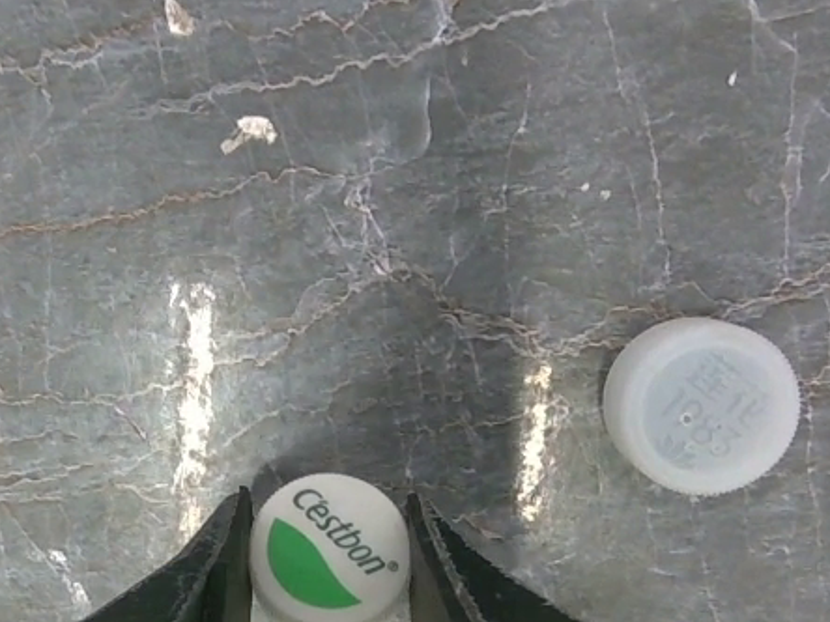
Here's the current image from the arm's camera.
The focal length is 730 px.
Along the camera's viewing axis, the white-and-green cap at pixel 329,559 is 132 mm out.
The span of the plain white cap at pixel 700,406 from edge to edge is 33 mm.
